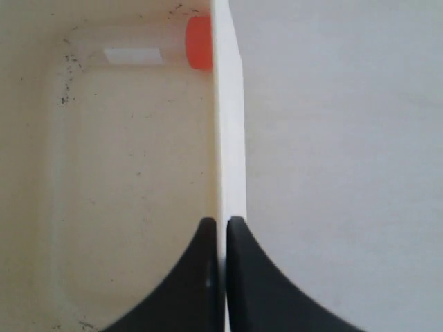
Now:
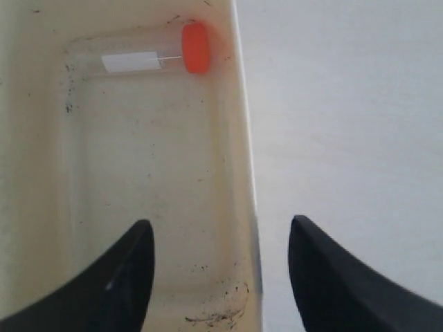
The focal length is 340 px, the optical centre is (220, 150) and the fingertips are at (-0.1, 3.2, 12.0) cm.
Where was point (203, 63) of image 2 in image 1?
[205, 59]
